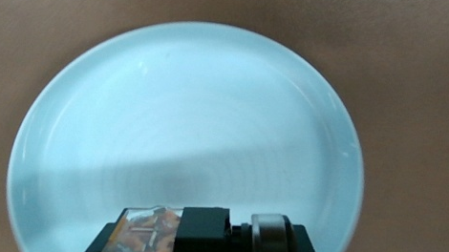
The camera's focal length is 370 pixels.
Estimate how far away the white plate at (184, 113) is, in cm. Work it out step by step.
True size ≈ 17.5 cm
Opposite edges: (12, 151), (357, 138)
Size in pixels = sqrt((357 - 12)^2 + (151 - 138)^2) = 345 px
Distance from the camera = focal length * true size / size in pixels = 370 * 17.5 / 345 = 18.8 cm
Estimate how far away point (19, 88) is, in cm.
18.9
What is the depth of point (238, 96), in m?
0.20
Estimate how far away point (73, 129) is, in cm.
19.0
